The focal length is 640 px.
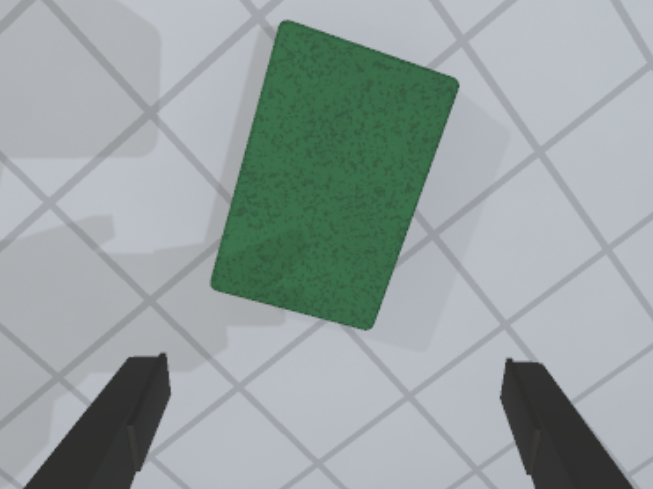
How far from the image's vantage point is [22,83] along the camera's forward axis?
0.702 ft

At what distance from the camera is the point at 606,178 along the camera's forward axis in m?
0.228

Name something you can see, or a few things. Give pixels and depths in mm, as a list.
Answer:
- sponge (330, 176): 200 mm

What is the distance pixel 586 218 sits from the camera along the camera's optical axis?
23.2 centimetres

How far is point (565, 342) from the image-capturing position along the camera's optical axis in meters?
0.247

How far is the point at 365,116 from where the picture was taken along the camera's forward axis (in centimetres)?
19.5

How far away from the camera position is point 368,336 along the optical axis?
24.4 centimetres

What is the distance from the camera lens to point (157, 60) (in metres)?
0.213

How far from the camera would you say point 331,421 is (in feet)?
0.833

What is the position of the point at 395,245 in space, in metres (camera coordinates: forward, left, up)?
(0.207, -0.023, -0.001)
